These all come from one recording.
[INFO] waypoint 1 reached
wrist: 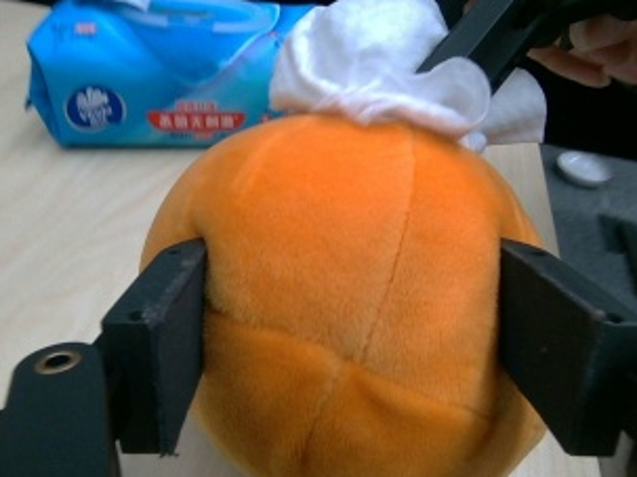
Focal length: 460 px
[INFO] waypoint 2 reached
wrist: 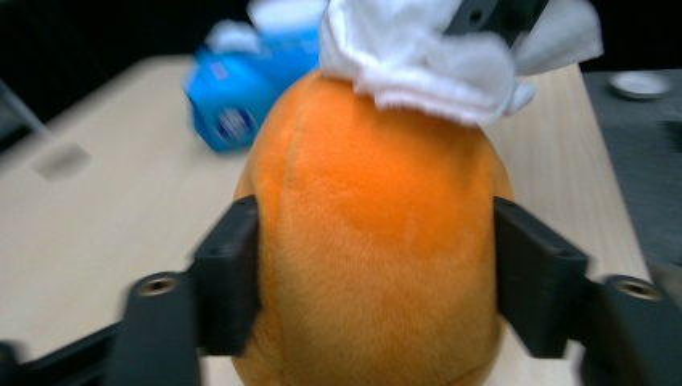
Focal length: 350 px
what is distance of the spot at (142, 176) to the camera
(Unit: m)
0.338 m.
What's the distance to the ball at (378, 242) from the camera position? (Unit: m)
0.074 m.
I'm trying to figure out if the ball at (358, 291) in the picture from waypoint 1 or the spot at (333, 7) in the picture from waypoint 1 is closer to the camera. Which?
The ball at (358, 291) in the picture from waypoint 1.
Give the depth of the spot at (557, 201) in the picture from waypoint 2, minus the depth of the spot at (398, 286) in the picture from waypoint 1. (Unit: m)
0.148 m.
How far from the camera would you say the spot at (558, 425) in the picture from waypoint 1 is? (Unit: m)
0.073 m.
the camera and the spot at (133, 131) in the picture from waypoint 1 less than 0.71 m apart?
Yes.
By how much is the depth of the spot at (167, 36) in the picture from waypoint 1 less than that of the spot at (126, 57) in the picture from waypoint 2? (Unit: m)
0.922 m.
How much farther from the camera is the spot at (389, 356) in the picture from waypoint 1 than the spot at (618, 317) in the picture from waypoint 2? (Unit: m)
0.020 m.
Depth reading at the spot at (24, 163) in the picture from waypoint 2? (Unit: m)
0.400 m.
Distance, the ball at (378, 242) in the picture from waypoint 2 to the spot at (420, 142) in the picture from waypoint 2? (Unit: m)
0.026 m.
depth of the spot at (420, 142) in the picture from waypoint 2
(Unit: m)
0.082 m.
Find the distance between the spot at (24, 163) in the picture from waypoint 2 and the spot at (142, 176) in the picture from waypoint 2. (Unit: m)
0.184 m.
